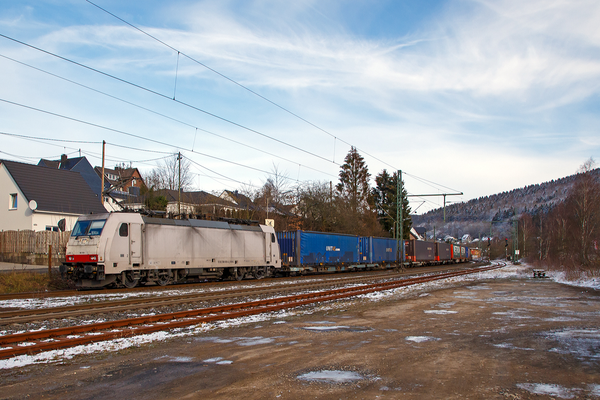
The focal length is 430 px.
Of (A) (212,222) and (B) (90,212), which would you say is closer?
(A) (212,222)

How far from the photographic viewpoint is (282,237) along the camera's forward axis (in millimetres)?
28938

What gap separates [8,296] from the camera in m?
14.6

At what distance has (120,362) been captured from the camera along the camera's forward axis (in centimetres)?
685

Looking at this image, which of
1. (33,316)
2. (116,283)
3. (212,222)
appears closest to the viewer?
(33,316)

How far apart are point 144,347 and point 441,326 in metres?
6.60

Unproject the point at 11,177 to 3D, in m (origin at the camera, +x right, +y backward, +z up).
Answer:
(-22.11, -32.81, 1.71)

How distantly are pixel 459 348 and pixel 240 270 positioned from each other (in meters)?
17.1

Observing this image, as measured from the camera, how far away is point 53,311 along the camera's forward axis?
11516mm

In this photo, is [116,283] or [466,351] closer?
[466,351]

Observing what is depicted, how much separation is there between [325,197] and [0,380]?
42.9 meters

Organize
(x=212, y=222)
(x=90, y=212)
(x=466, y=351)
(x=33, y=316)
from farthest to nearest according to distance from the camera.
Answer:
(x=90, y=212), (x=212, y=222), (x=33, y=316), (x=466, y=351)

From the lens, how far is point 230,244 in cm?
2248

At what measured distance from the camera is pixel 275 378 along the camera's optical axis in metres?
5.88

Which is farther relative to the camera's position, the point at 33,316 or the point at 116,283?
the point at 116,283

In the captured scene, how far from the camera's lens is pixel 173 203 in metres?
48.5

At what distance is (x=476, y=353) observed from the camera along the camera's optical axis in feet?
24.2

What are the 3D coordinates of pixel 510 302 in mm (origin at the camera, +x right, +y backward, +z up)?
(7503, -15266, -3649)

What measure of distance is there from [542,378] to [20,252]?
29.5 meters

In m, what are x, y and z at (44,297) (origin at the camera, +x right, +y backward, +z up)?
(-8.89, -14.91, -3.41)

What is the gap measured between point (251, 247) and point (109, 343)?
626 inches

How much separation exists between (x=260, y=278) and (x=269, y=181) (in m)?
22.9

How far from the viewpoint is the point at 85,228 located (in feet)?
56.9
